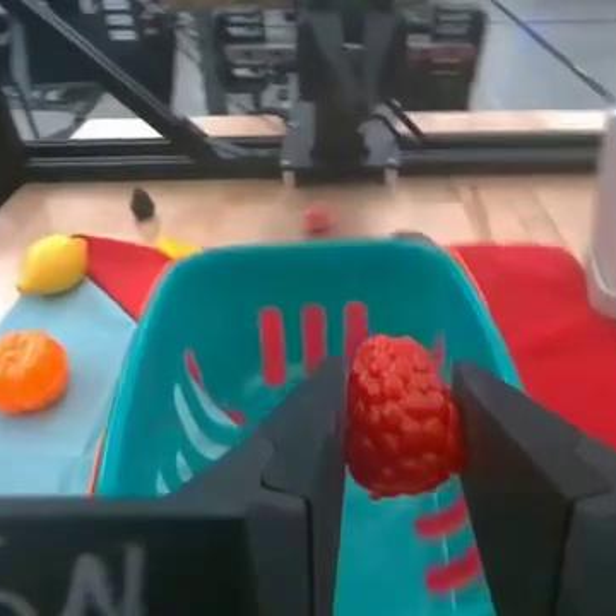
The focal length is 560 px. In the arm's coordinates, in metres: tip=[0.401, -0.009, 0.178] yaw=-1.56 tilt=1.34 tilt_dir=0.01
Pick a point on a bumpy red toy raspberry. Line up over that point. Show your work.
Bumpy red toy raspberry: pixel (396, 416)
Going straight down, the gripper lands at: (392, 399)
Error right in the picture ~ 0.000 m
Error up in the picture ~ -0.010 m
Picture right, in the arm's axes = (cos(yaw), sin(yaw)) = (cos(-1.56), sin(-1.56)) = (0.011, -1.000)
Picture up, in the arm's axes = (-sin(yaw), cos(yaw)) = (1.000, 0.011)
Move = error right * picture right + error up * picture up = 0.000 * (0.011, -1.000) + (-0.010) * (1.000, 0.011) = (-0.010, 0.000) m
Target = tip + move = (0.401, -0.009) + (-0.010, 0.000) = (0.391, -0.009) m
Length of the move = sqrt((-0.010)**2 + 0.000**2) = 0.010 m
Lined up to begin with (within 0.02 m)? 0.010 < 0.02, so yes
